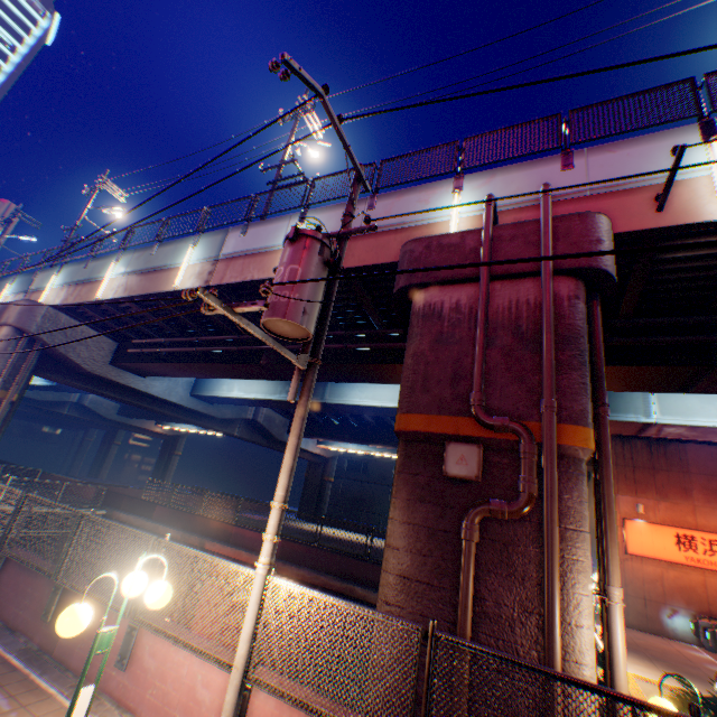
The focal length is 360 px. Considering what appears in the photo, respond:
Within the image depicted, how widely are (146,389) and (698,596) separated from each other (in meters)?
29.6

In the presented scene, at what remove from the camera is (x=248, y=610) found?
15.7ft

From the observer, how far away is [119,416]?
44.9m

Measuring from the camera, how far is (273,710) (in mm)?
4434

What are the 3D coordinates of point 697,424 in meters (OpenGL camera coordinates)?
(11.82, -2.29, -12.50)

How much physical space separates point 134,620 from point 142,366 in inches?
635

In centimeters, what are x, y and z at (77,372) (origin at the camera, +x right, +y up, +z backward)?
(-1508, -75, -1927)

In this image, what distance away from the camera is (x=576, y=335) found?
6.19 metres

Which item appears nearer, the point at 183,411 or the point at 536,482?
the point at 536,482

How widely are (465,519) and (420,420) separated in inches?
71.5

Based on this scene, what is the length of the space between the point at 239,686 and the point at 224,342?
44.4 ft

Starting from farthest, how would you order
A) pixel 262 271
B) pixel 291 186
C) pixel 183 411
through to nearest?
pixel 183 411
pixel 291 186
pixel 262 271

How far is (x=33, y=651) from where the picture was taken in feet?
20.3

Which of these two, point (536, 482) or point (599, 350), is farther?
point (599, 350)

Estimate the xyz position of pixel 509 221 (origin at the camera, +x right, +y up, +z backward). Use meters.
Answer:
(3.57, 3.25, -8.48)

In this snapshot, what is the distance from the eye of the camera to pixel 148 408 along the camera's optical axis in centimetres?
2308

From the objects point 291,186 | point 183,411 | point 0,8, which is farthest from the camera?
point 0,8

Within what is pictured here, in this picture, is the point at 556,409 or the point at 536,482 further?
the point at 556,409

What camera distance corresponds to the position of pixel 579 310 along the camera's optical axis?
6.37 m

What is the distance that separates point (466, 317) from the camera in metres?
7.10

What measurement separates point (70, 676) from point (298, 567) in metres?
10.8

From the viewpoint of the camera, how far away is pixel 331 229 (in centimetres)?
1098

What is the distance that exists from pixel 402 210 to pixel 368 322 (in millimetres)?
4347
